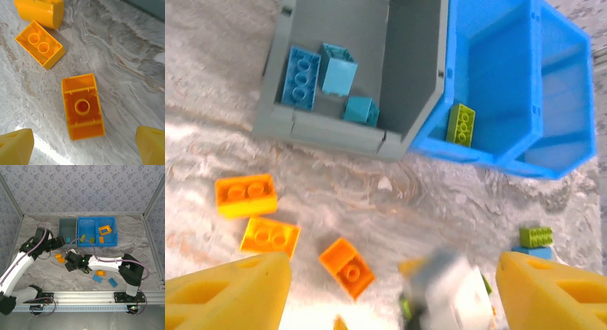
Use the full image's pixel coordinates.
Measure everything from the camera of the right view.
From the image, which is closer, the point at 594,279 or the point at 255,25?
the point at 594,279

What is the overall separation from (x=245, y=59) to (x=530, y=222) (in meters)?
0.505

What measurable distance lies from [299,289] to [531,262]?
266 millimetres

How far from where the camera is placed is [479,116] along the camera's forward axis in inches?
16.15

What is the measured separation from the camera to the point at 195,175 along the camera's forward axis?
9.76 inches

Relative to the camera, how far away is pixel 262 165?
0.278 metres

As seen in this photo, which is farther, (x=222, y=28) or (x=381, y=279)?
(x=381, y=279)

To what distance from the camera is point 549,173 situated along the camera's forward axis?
17.25 inches

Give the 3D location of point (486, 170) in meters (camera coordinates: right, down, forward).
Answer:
(0.160, 0.009, 0.446)

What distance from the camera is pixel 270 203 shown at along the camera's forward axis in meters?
0.247

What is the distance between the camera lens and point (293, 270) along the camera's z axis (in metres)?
0.282

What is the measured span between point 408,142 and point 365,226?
4.62 inches

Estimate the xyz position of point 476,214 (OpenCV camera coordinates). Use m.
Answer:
(0.137, 0.077, 0.425)

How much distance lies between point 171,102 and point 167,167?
0.200 ft

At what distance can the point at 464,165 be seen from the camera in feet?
1.384

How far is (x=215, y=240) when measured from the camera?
0.250m

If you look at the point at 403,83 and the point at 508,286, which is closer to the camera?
the point at 508,286
